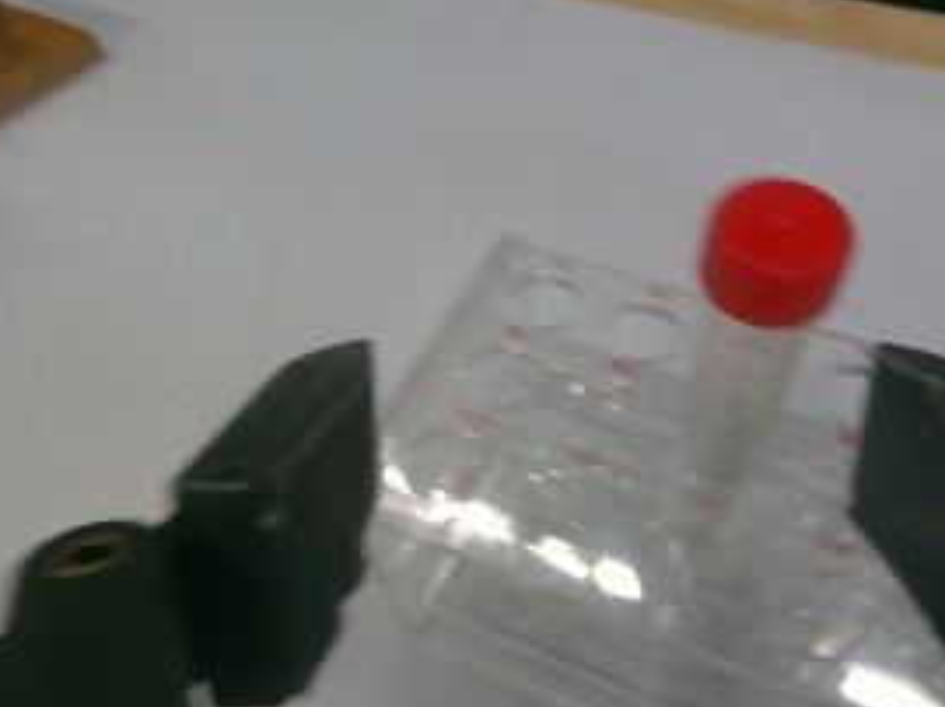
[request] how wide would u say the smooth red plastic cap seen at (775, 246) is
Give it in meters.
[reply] Approximately 0.018 m.
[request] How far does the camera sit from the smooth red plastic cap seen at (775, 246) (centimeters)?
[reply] Approximately 10.3 cm.
